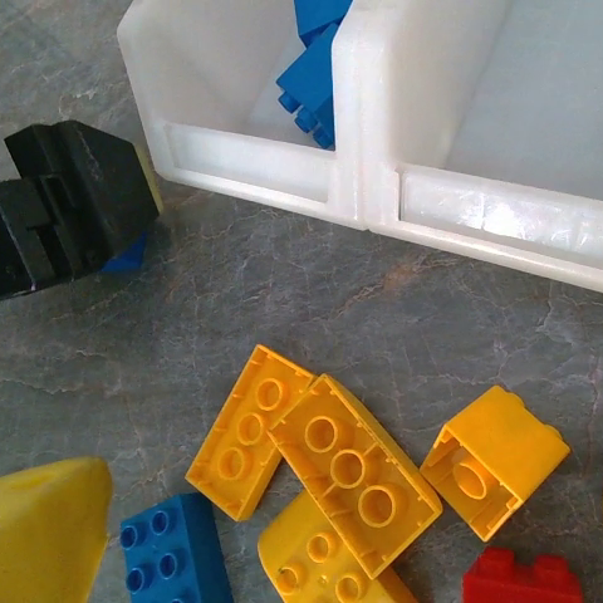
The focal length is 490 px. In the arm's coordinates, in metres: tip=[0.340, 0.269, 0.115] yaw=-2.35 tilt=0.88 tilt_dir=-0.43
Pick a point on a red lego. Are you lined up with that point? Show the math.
Red lego: pixel (496, 578)
Spot straight below the gripper: (453, 480)
Offset right in the picture ~ 0.013 m
Offset up in the picture ~ -0.026 m
Picture right, in the arm's axes = (cos(yaw), sin(yaw)) = (cos(-2.35), sin(-2.35)) = (-0.703, -0.711)
Picture up, in the arm's axes = (-sin(yaw), cos(yaw)) = (0.711, -0.703)
Move = offset right * picture right + offset up * picture up = 0.013 * (-0.703, -0.711) + (-0.026) * (0.711, -0.703) = (-0.028, 0.009) m
Goal = tip + move = (0.340, 0.269) + (-0.028, 0.009) = (0.312, 0.278) m
Length of the move = sqrt((-0.028)**2 + 0.009**2) = 0.029 m
Lined up (within 0.02 m)? 0.029 >= 0.02, so no
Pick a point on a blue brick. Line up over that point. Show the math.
Blue brick: pixel (170, 540)
Spot straight below the gripper: (453, 480)
Offset right in the picture ~ -0.112 m
Offset up in the picture ~ -0.022 m
Picture right, in the arm's axes = (cos(yaw), sin(yaw)) = (cos(-2.35), sin(-2.35)) = (-0.703, -0.711)
Picture up, in the arm's axes = (-sin(yaw), cos(yaw)) = (0.711, -0.703)
Move = offset right * picture right + offset up * picture up = -0.112 * (-0.703, -0.711) + (-0.022) * (0.711, -0.703) = (0.063, 0.095) m
Goal = tip + move = (0.340, 0.269) + (0.063, 0.095) = (0.403, 0.364) m
Length of the move = sqrt(0.063**2 + 0.095**2) = 0.114 m
Already lined up (within 0.02 m)? 0.114 >= 0.02, so no
